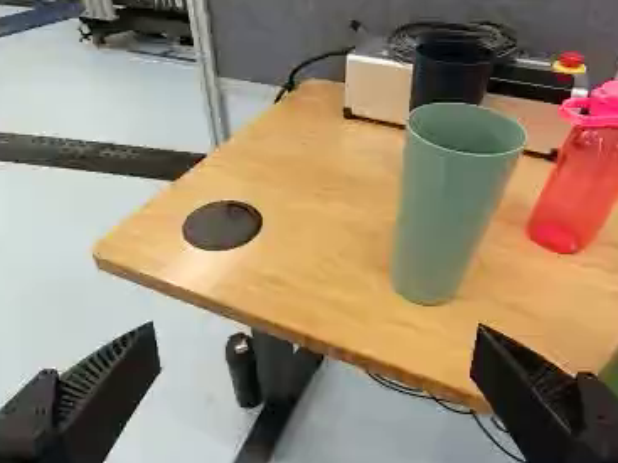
To be placed on the red bottle, does the black cup located at x=450, y=76 have to go down or up in the frame?
Answer: down
Answer farther or closer: relative to the camera, which way must the green cup located at x=457, y=218 move to reach the white box located at x=379, y=86?
Answer: farther
The red bottle doesn't move. Which way, right or left, does the black cup located at x=450, y=76 need to travel in the image to reach it?
Answer: right
Taking the red bottle as the reference point, is the white box located at x=379, y=86 to the right or to the left in the picture?
Answer: left
What is the camera-frame offset (left/right, up/down, forward/back) of the green cup located at x=457, y=218 relative to the red bottle located at x=585, y=189? Answer in mm.
Answer: left 157, down 34, back 85
Toward the black cup located at x=450, y=76: must the round black disc shift left or right in the frame?
Answer: right
